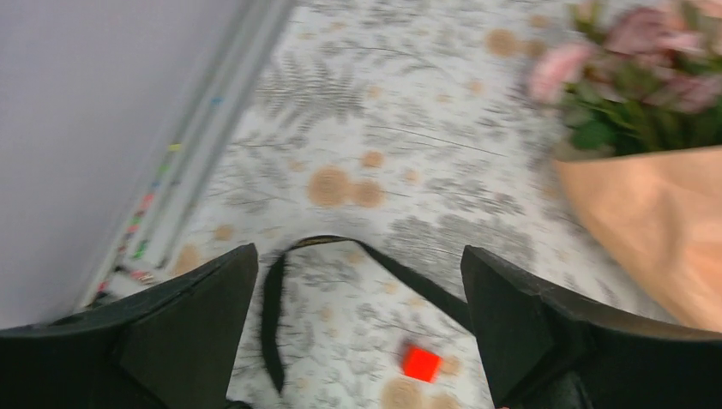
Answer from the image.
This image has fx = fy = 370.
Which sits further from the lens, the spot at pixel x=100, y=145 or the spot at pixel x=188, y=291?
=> The spot at pixel x=100, y=145.
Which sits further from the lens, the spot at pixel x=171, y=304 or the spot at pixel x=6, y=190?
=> The spot at pixel x=6, y=190.
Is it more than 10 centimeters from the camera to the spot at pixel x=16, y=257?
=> Yes.
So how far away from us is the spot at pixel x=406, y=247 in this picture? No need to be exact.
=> 38 centimeters.
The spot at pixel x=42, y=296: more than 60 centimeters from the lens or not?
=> No.
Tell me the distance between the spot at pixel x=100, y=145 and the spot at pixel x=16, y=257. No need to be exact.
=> 12 centimeters.
